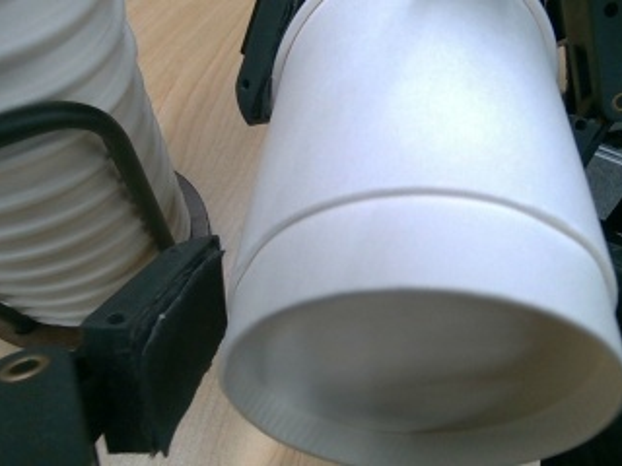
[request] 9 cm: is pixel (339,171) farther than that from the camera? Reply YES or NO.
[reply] NO
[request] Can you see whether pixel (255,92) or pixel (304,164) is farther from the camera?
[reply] Ranking pixel (255,92) and pixel (304,164) by depth, the farther comes out as pixel (255,92).
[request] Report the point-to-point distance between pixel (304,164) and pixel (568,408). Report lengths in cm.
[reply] From pixel (304,164) to pixel (568,408) it is 6.1 cm.
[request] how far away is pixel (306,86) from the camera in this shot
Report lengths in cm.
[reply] Pixel (306,86) lies at roughly 9.1 cm from the camera.
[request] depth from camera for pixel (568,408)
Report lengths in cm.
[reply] From where the picture was taken, pixel (568,408) is about 6.6 cm away.
